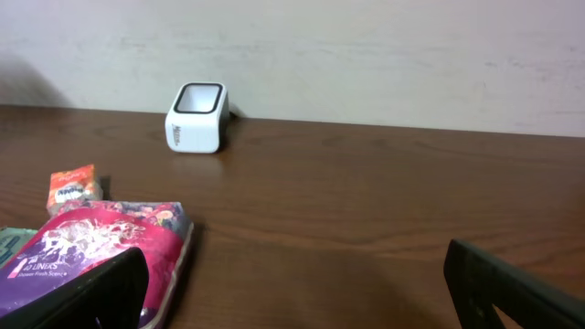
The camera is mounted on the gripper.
The off-center distance of the teal packet from the gripper centerline is 26.3 centimeters left.
Measured along the approach axis, the fingertips are short of the teal packet by 15.2 centimeters.
